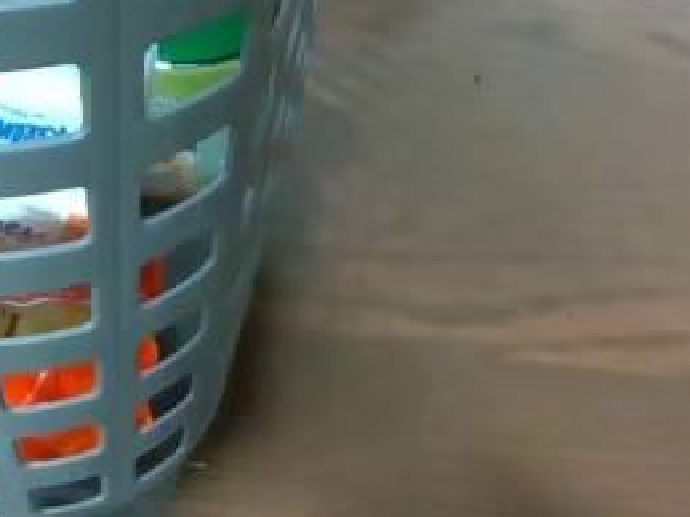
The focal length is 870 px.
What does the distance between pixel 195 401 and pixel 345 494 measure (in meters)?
0.07

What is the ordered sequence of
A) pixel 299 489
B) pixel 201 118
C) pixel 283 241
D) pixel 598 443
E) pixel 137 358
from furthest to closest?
pixel 283 241 > pixel 598 443 > pixel 299 489 > pixel 137 358 > pixel 201 118

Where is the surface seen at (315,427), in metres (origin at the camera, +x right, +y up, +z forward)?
(-0.011, -0.057, 0.290)

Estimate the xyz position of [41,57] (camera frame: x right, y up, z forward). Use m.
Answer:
(-0.041, 0.027, 0.115)

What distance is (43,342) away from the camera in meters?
0.16

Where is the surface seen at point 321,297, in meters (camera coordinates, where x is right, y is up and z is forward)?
(-0.010, -0.015, 0.339)

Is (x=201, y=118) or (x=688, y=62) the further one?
(x=688, y=62)

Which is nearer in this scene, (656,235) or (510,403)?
(510,403)

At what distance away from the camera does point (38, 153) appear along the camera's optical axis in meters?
0.13

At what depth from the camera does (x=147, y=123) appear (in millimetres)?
131

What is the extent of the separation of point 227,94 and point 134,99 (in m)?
0.02

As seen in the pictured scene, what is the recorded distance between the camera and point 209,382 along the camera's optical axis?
0.22 meters

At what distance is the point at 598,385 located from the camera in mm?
319

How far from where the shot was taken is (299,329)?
0.32 m

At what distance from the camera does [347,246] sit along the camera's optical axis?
1.194 feet

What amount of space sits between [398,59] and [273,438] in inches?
10.80

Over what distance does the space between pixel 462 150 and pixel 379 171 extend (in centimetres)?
4.7

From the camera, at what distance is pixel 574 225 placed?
0.39 meters

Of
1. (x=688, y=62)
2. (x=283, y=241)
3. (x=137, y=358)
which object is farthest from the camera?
(x=688, y=62)

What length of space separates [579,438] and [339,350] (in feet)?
0.29

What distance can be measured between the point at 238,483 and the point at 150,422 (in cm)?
7.4

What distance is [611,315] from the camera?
13.75 inches

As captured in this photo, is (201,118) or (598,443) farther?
(598,443)
